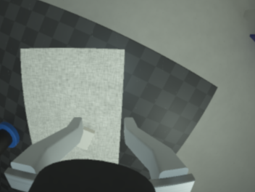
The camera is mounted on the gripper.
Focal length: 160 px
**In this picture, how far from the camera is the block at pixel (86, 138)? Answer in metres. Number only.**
0.417

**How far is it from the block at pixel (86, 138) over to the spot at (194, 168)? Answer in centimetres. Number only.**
183.3

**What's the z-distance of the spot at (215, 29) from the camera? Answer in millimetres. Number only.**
1248

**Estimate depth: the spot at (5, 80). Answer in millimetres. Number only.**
369

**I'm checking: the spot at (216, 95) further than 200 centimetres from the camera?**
no

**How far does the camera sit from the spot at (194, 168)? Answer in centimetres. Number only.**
176.3

